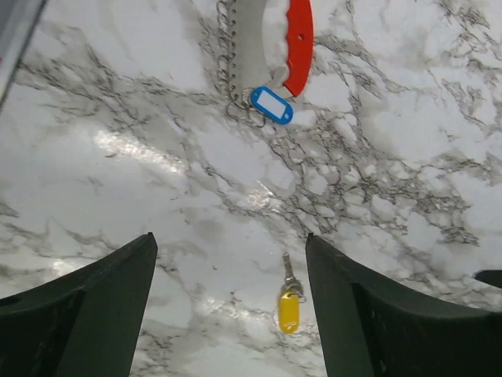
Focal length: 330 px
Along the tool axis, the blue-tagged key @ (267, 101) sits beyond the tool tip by 19.8 cm.
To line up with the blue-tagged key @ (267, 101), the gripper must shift right.
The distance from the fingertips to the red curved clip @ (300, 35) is 26.7 cm.
